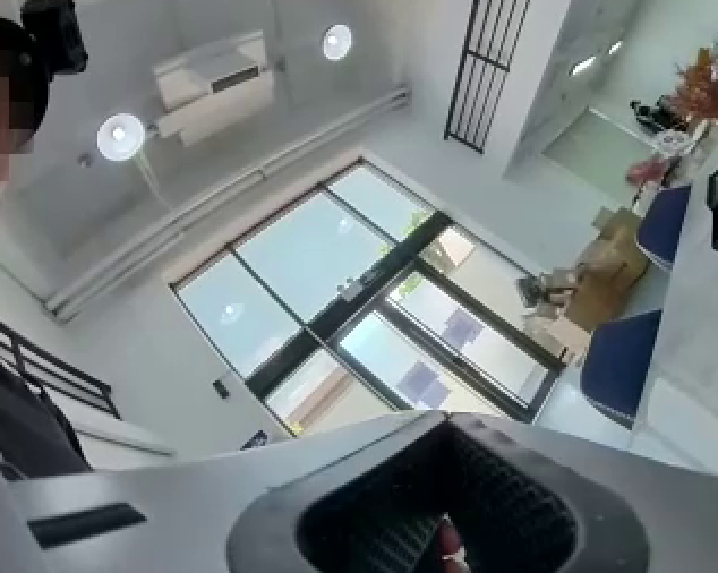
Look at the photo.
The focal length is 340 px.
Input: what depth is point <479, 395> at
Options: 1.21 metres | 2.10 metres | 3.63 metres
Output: 3.63 metres
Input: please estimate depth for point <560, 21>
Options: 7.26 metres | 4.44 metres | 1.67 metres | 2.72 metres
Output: 2.72 metres
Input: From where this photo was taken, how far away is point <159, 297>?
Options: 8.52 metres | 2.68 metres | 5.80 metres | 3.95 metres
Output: 3.95 metres
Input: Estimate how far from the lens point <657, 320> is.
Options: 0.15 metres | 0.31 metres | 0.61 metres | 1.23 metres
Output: 0.61 metres
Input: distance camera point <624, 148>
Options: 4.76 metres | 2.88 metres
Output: 4.76 metres
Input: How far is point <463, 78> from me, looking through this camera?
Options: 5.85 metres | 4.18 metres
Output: 4.18 metres
